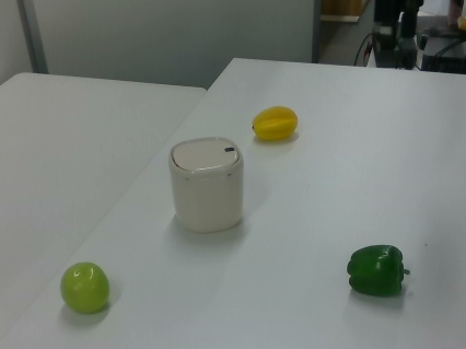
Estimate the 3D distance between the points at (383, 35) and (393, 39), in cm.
1.7
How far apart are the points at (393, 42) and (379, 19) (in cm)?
4.8
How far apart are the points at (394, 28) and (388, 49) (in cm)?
3.2
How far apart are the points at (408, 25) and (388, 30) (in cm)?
9.3
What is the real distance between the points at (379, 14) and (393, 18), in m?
0.024
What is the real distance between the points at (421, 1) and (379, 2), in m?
0.133
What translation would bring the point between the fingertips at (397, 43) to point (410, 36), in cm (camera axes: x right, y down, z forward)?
2.8, -1.7, 2.3
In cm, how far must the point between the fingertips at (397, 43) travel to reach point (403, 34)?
4.1
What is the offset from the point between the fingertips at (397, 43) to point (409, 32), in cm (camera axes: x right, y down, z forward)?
2.6, -2.4, 2.1
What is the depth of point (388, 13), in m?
0.980
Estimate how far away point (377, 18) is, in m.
0.994
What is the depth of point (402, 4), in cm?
99.5
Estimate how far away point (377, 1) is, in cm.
98.2
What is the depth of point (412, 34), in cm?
108.1
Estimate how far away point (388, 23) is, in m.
0.987
